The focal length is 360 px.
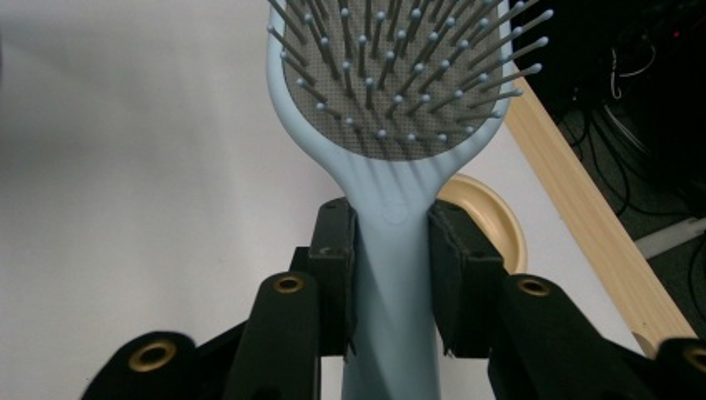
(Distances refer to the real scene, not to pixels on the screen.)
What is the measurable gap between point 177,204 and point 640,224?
155.7 cm

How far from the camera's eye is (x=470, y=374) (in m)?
0.287

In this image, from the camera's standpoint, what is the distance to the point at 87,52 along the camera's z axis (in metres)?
0.336

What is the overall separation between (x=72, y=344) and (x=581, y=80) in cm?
170.1

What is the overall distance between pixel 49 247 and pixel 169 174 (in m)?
0.097

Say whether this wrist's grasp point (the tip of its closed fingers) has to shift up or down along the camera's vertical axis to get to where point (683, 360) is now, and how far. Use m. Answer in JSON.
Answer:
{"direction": "down", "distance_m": 0.017}

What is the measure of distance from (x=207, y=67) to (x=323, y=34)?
322 millimetres

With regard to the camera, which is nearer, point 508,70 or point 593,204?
point 508,70

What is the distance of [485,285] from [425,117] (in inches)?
1.60

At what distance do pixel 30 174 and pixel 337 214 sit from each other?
316 mm

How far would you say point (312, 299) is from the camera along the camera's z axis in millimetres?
61

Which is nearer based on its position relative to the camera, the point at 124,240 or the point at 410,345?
the point at 410,345

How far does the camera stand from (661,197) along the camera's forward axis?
54.33 inches

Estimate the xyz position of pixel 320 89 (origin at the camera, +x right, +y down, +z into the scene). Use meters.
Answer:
(-0.007, -0.026, 0.084)

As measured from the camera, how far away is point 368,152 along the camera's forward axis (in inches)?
3.33

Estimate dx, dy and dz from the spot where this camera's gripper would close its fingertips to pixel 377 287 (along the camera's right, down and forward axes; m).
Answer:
(-0.003, 0.013, -0.030)

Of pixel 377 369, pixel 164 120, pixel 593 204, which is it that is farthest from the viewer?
pixel 593 204

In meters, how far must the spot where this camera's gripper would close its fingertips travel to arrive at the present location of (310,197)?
0.215

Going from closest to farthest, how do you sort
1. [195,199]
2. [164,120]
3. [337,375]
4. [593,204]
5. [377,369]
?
1. [377,369]
2. [337,375]
3. [195,199]
4. [164,120]
5. [593,204]

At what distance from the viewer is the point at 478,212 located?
0.254m

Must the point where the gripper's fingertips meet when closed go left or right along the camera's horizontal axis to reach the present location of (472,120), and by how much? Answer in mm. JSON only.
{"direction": "right", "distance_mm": 20}

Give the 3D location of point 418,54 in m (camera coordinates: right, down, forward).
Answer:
(0.015, -0.034, 0.083)

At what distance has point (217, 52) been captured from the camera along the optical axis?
1.206 feet

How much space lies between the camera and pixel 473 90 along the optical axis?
8.8 centimetres

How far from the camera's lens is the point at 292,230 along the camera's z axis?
0.306 meters

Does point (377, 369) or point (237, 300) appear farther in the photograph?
point (237, 300)

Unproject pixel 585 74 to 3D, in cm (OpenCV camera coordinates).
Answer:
(89.6, -48.4, 138.3)
